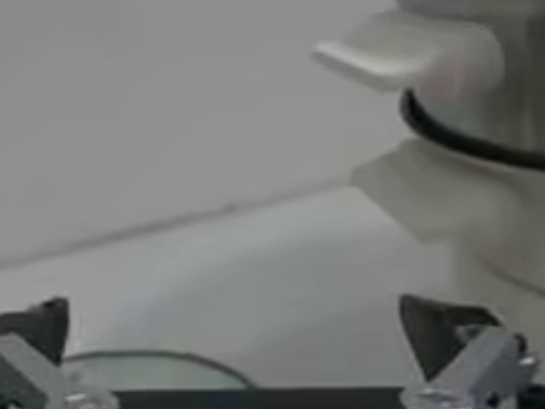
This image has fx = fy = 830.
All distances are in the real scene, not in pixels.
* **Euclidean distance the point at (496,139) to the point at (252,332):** 26.8 cm.
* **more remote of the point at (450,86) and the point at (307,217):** The point at (307,217).
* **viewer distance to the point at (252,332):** 53.1 cm.
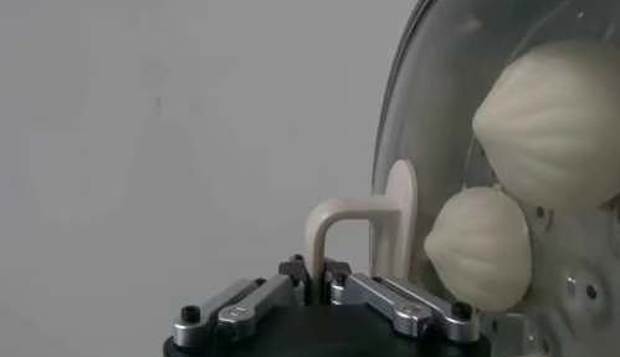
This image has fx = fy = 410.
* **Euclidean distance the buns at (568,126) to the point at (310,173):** 37.9 cm.
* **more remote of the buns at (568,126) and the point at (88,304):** The point at (88,304).
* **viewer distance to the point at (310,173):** 53.2 cm.
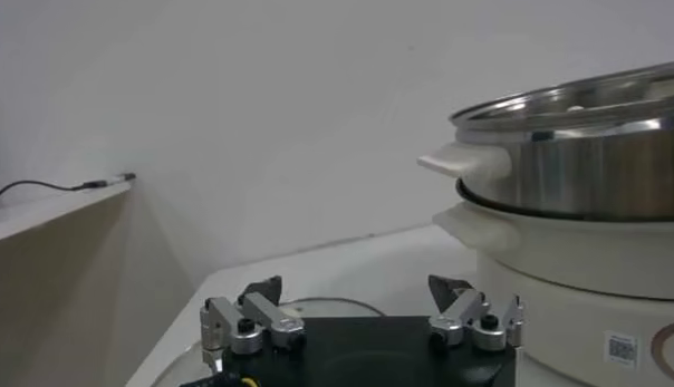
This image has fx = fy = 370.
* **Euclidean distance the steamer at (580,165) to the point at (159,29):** 65.0 cm.
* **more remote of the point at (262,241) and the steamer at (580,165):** The point at (262,241).
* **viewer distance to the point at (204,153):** 66.9 cm.
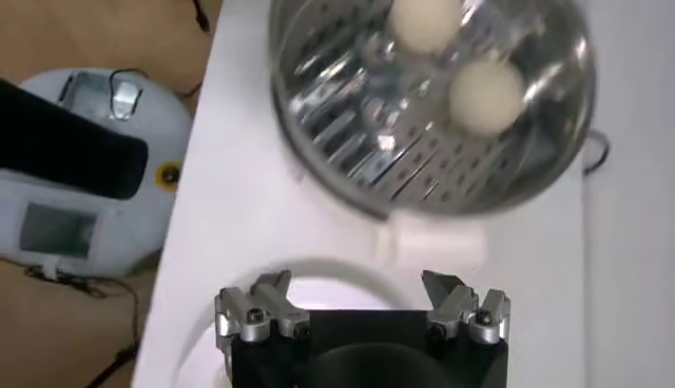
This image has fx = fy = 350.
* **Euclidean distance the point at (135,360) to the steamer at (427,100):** 123.0 cm.
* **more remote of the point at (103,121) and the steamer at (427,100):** The point at (103,121).
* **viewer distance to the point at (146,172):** 95.6 cm.
